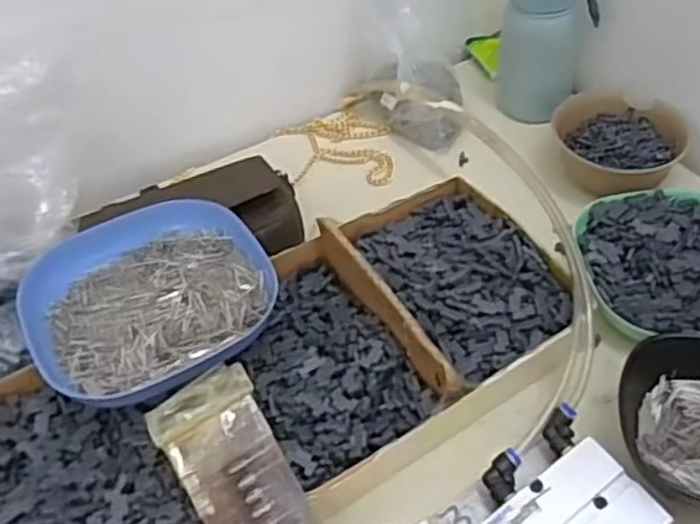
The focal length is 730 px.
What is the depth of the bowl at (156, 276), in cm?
47.5
